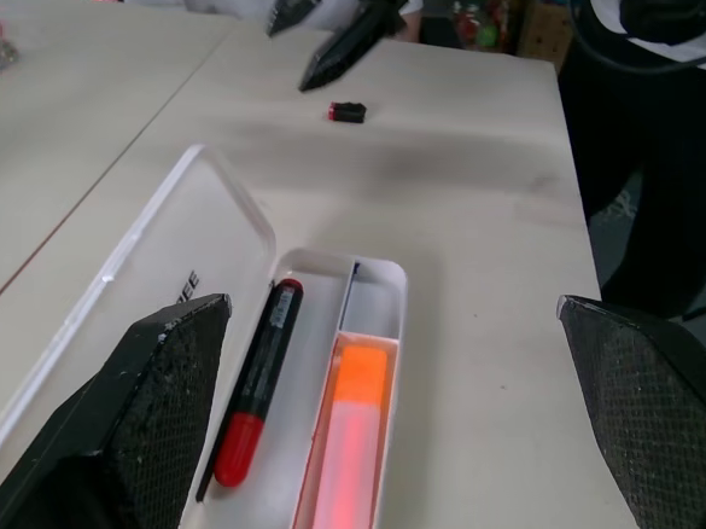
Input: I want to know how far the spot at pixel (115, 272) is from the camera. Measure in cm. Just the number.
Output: 19.6
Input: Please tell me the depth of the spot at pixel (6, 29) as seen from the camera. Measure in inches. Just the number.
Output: 21.1
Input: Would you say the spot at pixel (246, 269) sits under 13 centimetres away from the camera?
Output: no
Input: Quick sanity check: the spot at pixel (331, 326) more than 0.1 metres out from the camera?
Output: yes
